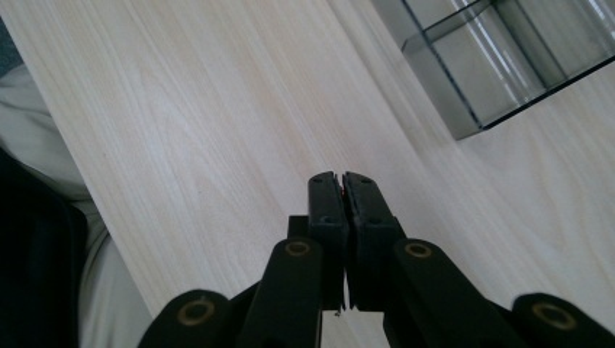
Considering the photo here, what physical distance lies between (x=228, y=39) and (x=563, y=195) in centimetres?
22.6

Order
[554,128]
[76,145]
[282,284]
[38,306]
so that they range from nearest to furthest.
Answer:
[282,284]
[554,128]
[76,145]
[38,306]

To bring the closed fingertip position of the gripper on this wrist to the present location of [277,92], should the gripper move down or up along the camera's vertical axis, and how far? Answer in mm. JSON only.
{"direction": "up", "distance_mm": 58}

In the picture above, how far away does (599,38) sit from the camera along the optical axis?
7.31 inches

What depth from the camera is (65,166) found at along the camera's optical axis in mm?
302

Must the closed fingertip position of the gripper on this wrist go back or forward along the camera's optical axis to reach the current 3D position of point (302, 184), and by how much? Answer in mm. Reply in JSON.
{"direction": "forward", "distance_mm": 82}

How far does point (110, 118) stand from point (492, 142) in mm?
241

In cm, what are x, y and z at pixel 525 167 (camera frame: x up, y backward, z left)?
(0.4, -18.5, -12.9)

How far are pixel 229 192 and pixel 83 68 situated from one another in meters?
0.131

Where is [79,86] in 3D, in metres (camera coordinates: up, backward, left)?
(0.059, -0.209, 0.152)

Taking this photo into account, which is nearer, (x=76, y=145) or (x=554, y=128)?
(x=554, y=128)

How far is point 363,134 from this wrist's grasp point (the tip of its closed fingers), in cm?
9.1

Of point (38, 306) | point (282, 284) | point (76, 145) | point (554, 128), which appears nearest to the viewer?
point (282, 284)

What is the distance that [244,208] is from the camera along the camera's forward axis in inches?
7.74

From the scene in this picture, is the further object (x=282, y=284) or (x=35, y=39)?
(x=35, y=39)

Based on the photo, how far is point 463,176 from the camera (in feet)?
0.615

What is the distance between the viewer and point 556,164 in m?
0.184

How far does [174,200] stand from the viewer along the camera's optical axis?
200 mm

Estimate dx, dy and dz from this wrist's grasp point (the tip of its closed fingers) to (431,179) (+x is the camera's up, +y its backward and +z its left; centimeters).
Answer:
(0.3, -7.7, -6.6)

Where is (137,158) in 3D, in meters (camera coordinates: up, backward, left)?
(0.010, -0.203, 0.110)

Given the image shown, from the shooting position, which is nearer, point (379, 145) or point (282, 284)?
point (282, 284)

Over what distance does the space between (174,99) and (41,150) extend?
197 millimetres

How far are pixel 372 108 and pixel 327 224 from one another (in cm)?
13.4

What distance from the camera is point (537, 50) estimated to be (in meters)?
0.188

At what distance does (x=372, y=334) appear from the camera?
186 mm

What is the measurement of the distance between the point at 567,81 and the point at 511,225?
8.5 centimetres

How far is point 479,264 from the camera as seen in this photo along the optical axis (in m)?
0.184
